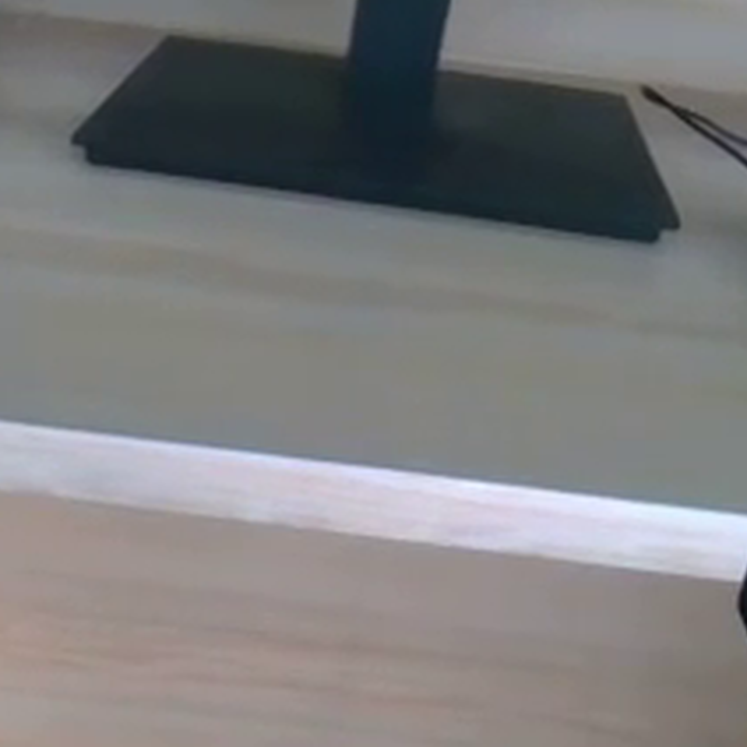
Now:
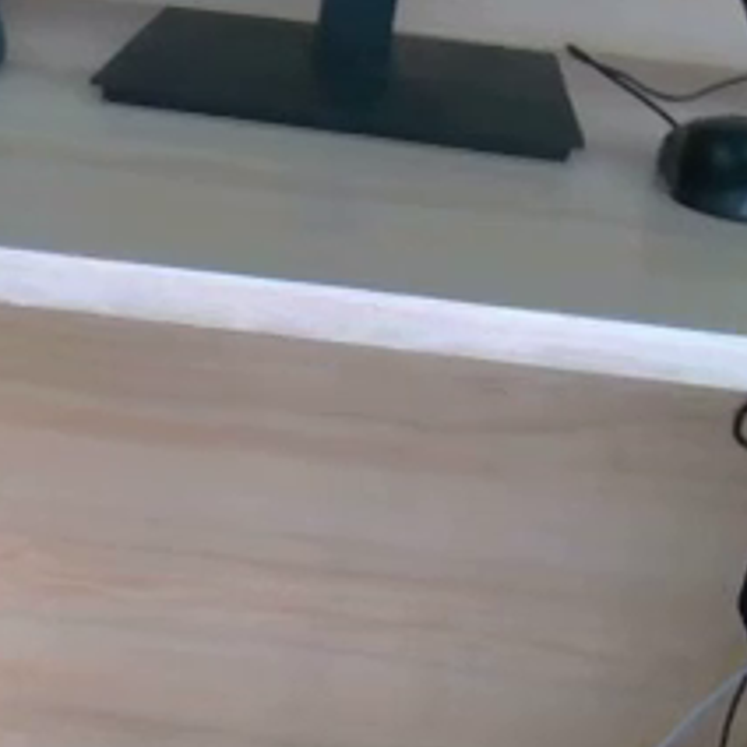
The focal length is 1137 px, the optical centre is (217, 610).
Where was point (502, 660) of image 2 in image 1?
[536, 742]
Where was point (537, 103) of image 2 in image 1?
[615, 168]
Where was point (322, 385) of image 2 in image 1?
hidden
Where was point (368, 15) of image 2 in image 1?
[408, 47]
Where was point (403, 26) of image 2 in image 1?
[450, 60]
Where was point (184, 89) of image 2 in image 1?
[187, 149]
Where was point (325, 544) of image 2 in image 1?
[344, 619]
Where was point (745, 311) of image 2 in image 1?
out of view
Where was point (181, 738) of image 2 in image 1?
out of view
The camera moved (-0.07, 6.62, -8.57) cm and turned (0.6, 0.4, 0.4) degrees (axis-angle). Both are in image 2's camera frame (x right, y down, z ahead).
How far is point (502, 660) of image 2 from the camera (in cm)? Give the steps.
Same point in image 1: (536, 742)
Lens distortion: small
With the camera's turn undone = (536, 742) rotated by (-0.6, -0.4, -0.4) degrees = (529, 752)
Shift in y = 752 - 660 = 92 px
Pixels from centre = 752 - 610 = 142 px
Depth = (focal length · move down - pixels from centre · move ahead) / shift = (1137 · 6.62 - 142 · (-8.57)) / 92 = (7526.94 - (-1216.94)) / 92 = 8743.88 / 92 = 95.0 cm
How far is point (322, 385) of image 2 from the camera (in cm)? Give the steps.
Same point in image 1: hidden, so can't triangulate
Depth ≈ 81.1 cm
